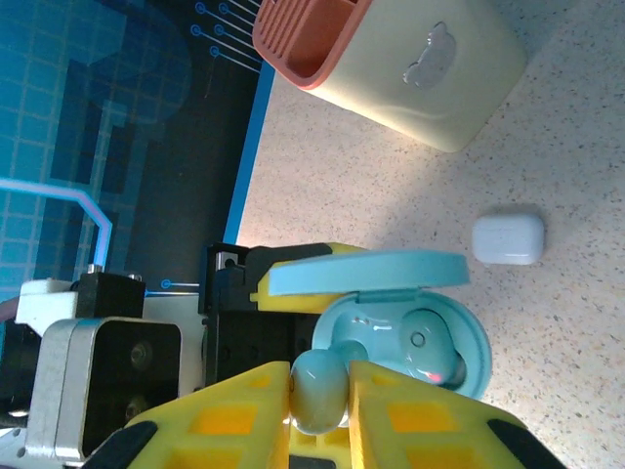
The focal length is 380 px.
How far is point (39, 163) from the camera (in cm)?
55.5
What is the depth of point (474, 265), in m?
0.372
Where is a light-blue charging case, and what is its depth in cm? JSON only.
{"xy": [378, 324], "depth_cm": 12.4}
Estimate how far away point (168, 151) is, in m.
0.665
